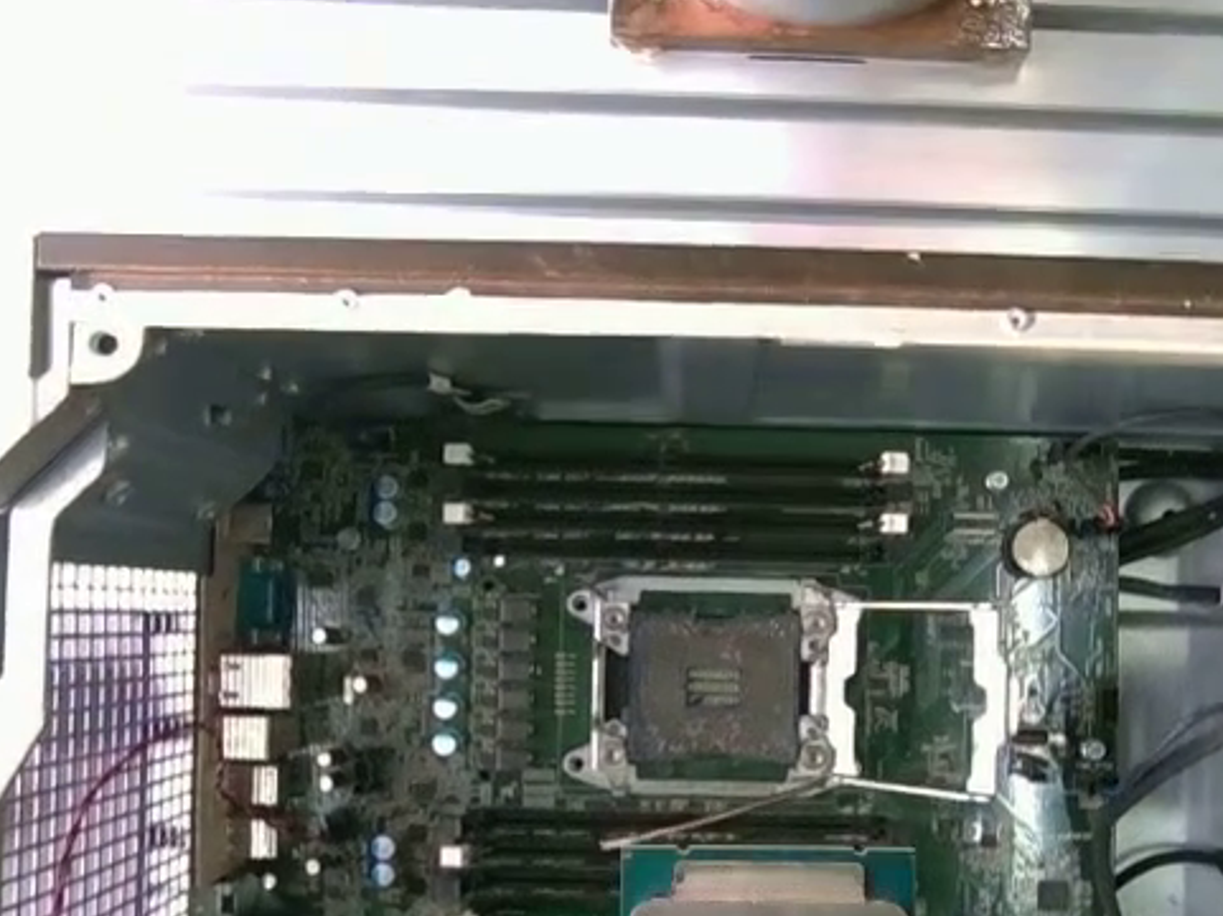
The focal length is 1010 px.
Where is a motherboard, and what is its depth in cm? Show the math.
Pixel: (573, 642)
Edges: (277, 764), (1114, 710)
Span in pixels = sqrt((1114 - 277)^2 + (764 - 710)^2) = 839 px
Real span ≈ 29.0 cm
Depth = focal length * real span / span in pixels = 1010 * 29.0 / 839 = 34.9 cm
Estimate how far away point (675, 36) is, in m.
0.375
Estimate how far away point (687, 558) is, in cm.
35.3
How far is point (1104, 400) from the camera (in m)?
0.305
